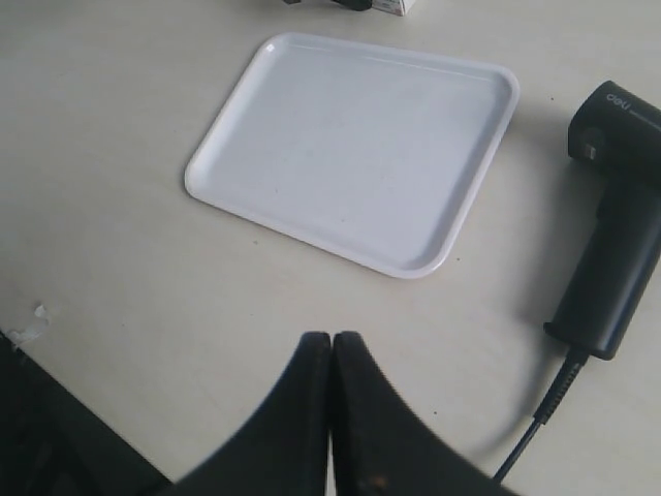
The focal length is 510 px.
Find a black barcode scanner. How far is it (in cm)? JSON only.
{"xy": [616, 128], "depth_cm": 30.3}
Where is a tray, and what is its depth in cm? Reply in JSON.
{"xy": [354, 149], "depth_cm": 43.8}
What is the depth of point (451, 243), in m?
0.37
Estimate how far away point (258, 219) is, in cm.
43.7
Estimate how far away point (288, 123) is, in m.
0.47
